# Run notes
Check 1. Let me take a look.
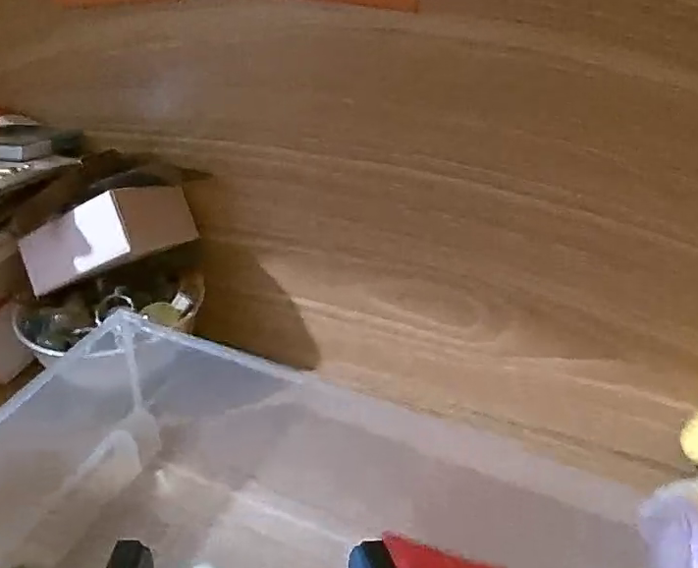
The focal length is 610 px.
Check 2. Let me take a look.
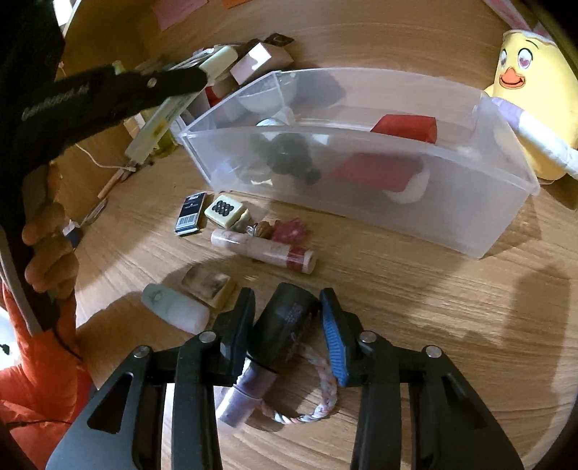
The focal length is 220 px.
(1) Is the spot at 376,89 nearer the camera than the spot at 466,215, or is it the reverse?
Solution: The spot at 466,215
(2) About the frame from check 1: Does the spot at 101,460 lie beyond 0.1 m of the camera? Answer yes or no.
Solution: Yes
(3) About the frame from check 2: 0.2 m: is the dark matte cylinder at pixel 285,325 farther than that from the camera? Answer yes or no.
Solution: No
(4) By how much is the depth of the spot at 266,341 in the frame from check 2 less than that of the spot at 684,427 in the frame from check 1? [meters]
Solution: 0.199 m
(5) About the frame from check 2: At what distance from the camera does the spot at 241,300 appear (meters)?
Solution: 0.103 m
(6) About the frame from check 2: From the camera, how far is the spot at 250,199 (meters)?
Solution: 0.207 m
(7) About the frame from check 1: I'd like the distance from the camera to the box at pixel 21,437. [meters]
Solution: 0.212 m
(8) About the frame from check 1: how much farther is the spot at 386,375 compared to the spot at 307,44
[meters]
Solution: 0.071 m
